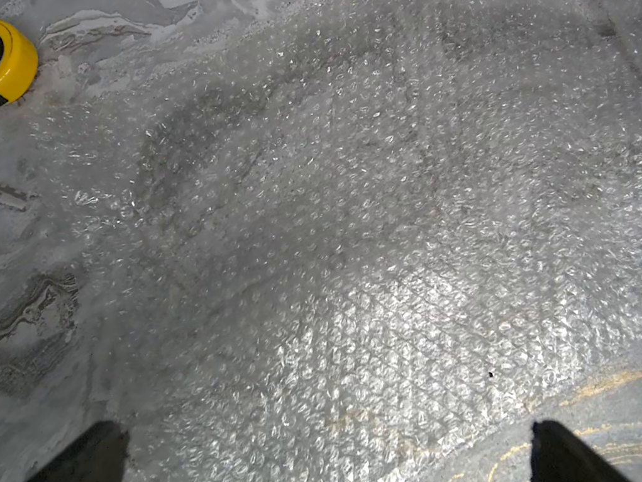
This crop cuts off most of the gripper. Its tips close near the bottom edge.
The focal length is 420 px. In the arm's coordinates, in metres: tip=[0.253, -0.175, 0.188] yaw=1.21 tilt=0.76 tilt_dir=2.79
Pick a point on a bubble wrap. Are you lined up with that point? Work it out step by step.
Bubble wrap: at (400, 212)
Going straight down, the gripper lands at: (334, 387)
Offset right in the picture: about 0.046 m
Offset up in the picture: about 0.106 m
Picture right, in the arm's axes = (cos(yaw), sin(yaw)) = (cos(1.21), sin(1.21)) = (0.353, 0.936)
Picture up, in the arm's axes = (-sin(yaw), cos(yaw)) = (-0.936, 0.353)
Move = offset right * picture right + offset up * picture up = 0.046 * (0.353, 0.936) + 0.106 * (-0.936, 0.353) = (-0.083, 0.080) m
Goal = tip + move = (0.253, -0.175) + (-0.083, 0.080) = (0.170, -0.095) m
Distance to move = sqrt((-0.083)^2 + 0.080^2) = 0.115 m
Lined up (within 0.02 m)? 0.115 >= 0.02, so no
